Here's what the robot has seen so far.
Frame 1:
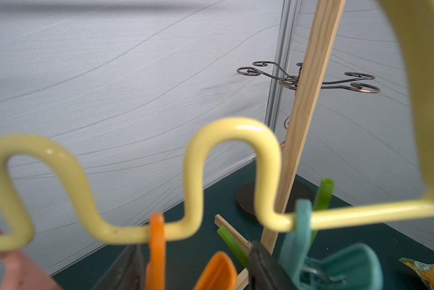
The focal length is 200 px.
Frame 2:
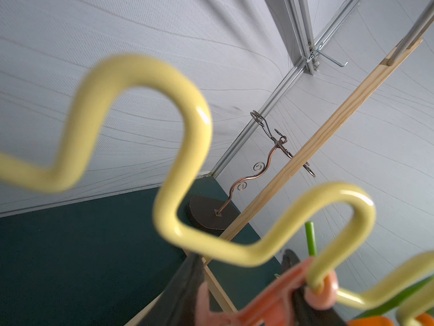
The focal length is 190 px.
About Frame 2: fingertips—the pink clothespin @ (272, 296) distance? 1.9 cm
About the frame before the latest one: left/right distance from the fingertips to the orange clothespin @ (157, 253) left 1.6 cm
